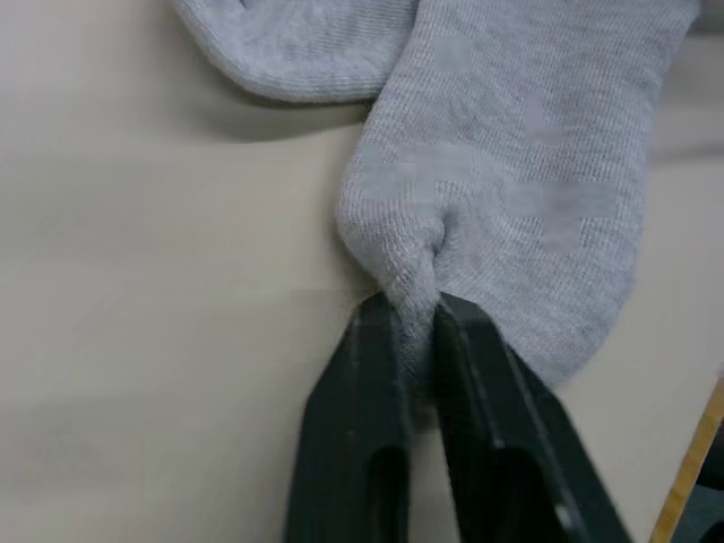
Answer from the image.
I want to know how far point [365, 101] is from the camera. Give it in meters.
About 0.120 meters.

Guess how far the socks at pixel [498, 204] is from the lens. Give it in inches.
Approximately 4.4 inches.

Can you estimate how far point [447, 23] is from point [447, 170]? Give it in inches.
Best guess: 1.8 inches.

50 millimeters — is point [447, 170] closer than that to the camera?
No

